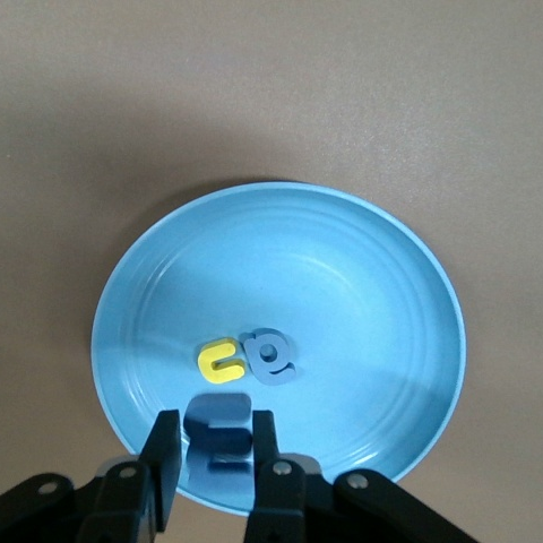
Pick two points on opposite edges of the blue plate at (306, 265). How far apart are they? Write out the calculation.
Real size: about 19.5 cm
Opposite edges: (95, 382), (457, 301)
Size in the image = sqrt((457 - 95)^2 + (382 - 301)^2) = 371 px
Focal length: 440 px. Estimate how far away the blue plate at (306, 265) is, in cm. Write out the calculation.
Distance = focal length * real size / size in the image = 440 * 19.5 / 371 = 23.1 cm
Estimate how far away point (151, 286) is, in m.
0.236
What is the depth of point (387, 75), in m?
0.213
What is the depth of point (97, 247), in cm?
24.2
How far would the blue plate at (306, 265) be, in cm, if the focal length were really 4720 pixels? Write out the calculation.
Distance = focal length * real size / size in the image = 4720 * 19.5 / 371 = 248.1 cm
